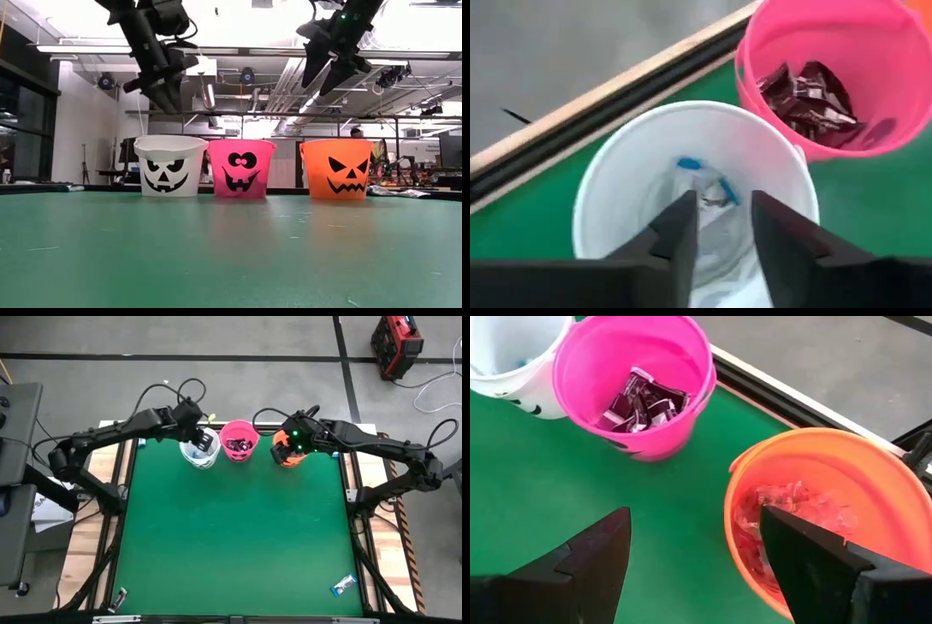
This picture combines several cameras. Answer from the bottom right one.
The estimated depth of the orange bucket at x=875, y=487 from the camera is 23.5 centimetres.
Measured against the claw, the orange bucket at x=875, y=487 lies right.
